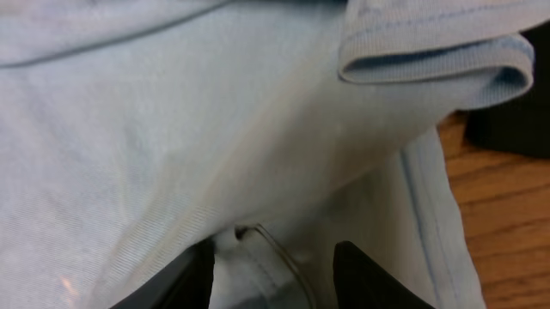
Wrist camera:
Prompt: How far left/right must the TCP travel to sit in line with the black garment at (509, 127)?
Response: right by 83 mm

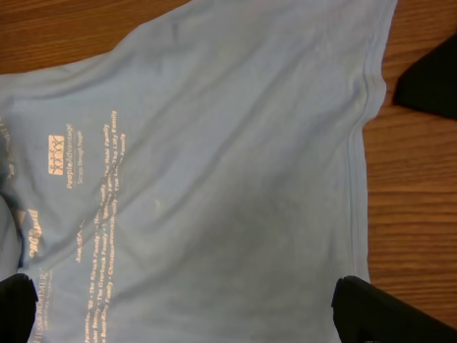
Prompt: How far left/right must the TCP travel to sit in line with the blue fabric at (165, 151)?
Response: left by 19 mm

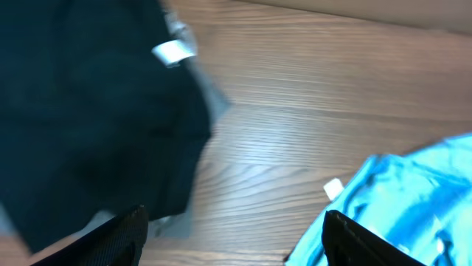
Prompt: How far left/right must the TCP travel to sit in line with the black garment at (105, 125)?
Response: left by 119 mm

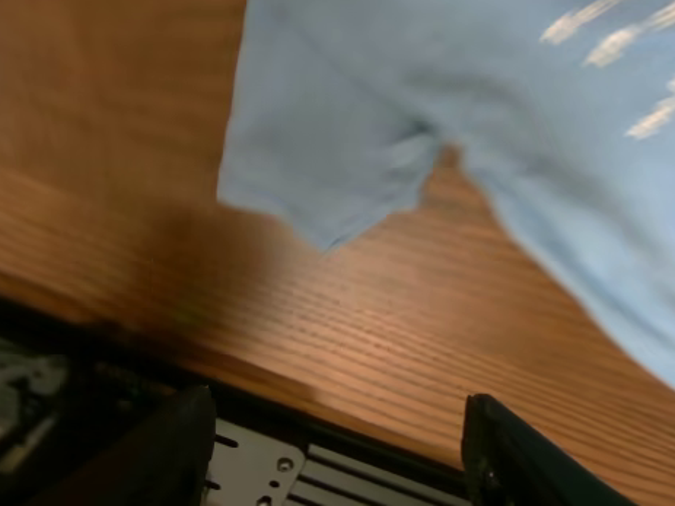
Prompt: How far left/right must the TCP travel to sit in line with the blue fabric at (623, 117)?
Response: right by 114 mm

